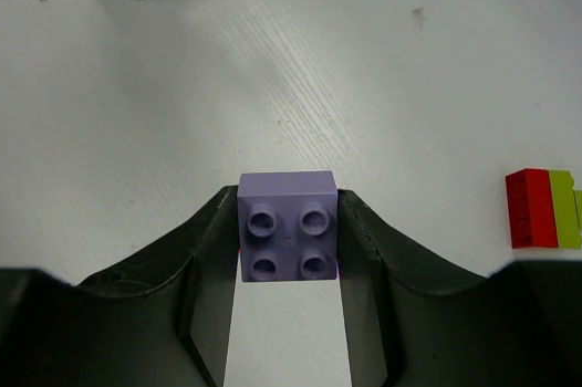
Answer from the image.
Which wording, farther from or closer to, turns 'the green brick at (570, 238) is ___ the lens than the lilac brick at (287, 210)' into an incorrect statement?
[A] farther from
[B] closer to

B

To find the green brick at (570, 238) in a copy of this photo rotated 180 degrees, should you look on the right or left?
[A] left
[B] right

A

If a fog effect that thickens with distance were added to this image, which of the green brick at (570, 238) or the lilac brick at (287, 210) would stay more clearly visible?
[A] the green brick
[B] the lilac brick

B

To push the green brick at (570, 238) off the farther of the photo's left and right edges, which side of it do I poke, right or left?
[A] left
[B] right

B

